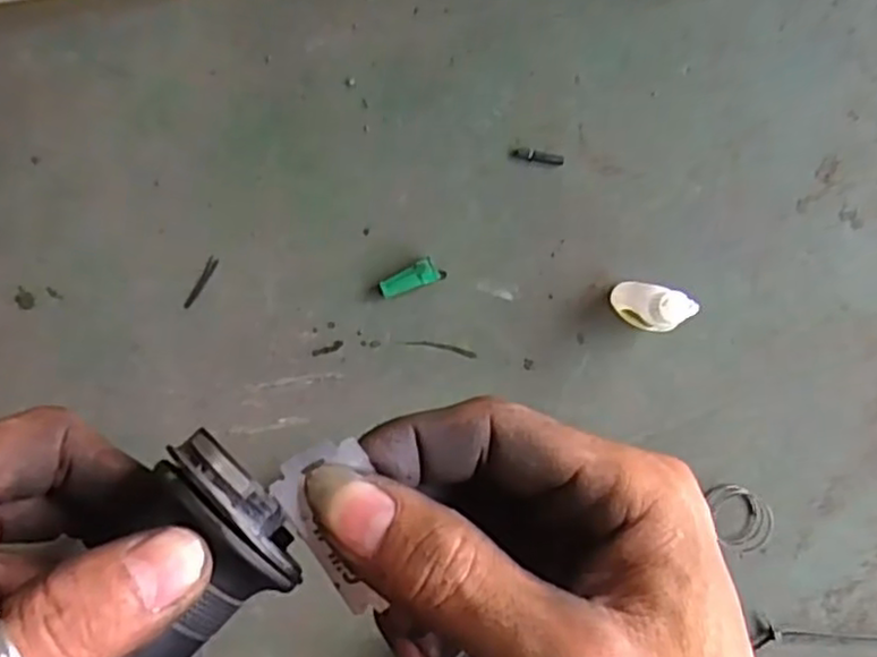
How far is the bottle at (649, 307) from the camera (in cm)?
40.2
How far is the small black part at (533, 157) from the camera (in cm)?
43.1
